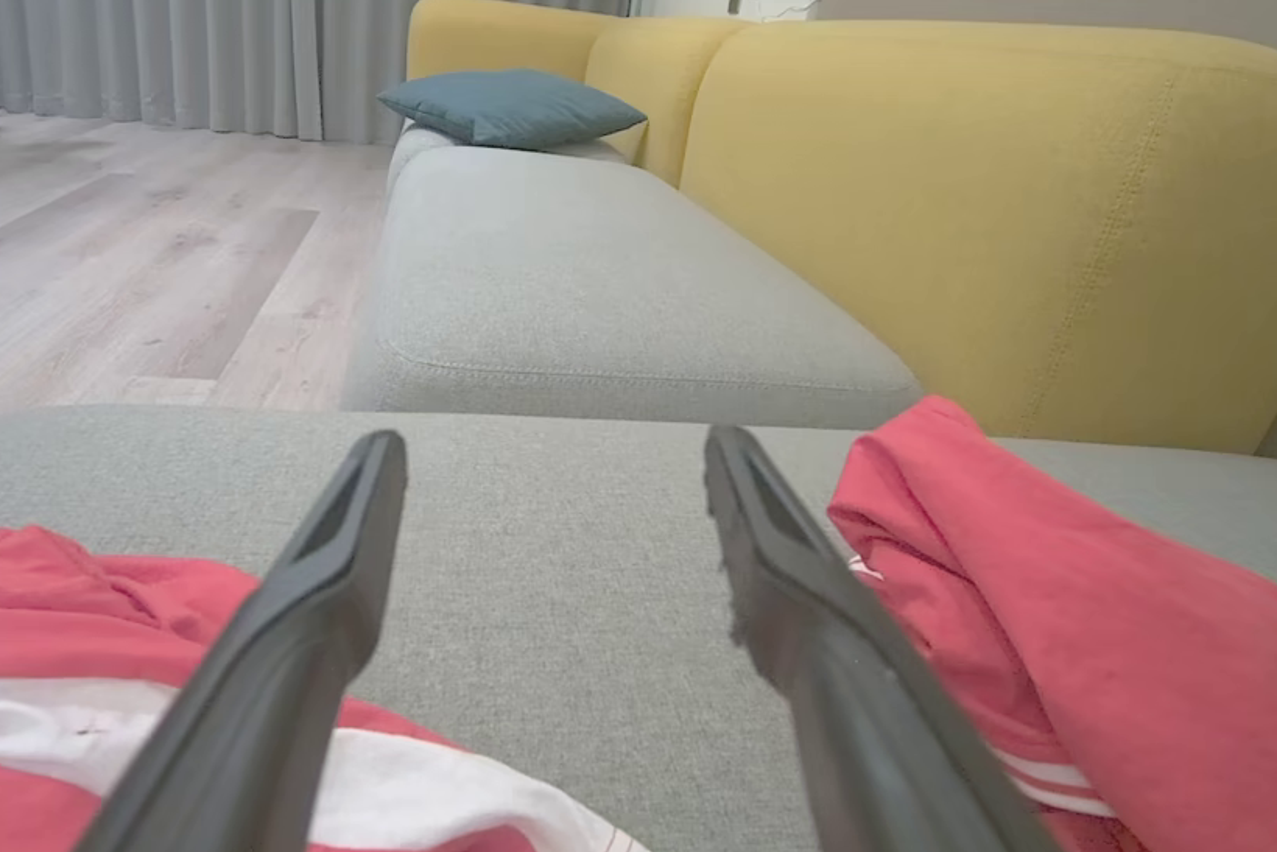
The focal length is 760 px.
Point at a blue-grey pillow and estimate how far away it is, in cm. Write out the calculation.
Location: (519, 108)
Edge pixels: (391, 109), (636, 109)
Size in pixels = 636 − 391 = 245 px
True size ≈ 58.6 cm
Distance from the camera = focal length × true size ÷ size in pixels = 760 × 58.6 ÷ 245 = 181.8 cm
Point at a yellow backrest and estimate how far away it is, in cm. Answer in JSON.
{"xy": [1072, 201], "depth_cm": 64.4}
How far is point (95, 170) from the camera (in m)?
2.517
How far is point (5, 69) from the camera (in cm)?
328.2
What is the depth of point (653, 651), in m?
0.298
